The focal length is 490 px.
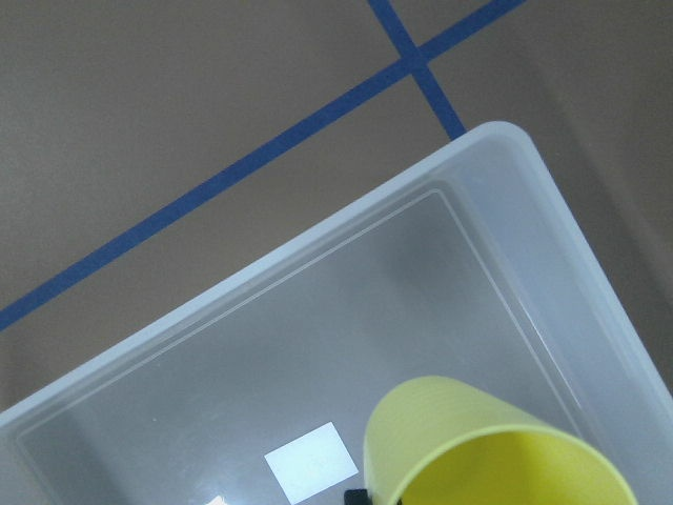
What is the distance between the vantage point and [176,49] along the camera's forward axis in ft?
0.89

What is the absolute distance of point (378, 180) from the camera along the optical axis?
10.88 inches

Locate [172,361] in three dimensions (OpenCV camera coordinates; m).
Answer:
(-0.095, 0.061, 0.284)

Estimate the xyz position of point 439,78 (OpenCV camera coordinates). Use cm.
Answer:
(5.7, -9.8, 27.2)

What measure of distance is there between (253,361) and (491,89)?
20.4cm

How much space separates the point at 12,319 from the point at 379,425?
0.23 m

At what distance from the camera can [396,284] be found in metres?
0.28

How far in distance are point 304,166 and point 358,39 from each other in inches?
2.98

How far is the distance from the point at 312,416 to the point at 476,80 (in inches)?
8.38

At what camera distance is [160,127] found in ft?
0.90

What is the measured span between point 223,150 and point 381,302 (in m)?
0.12

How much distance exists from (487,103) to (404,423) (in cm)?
18.7

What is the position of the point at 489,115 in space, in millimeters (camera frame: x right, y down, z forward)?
(85, -78, 274)

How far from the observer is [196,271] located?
280mm

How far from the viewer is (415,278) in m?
0.28

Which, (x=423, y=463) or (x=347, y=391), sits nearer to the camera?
(x=423, y=463)

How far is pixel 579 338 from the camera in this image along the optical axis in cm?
25.2

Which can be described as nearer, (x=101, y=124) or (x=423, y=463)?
(x=423, y=463)

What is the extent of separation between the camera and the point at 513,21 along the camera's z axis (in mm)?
270

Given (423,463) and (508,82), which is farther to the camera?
(508,82)

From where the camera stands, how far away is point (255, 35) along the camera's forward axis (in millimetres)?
270
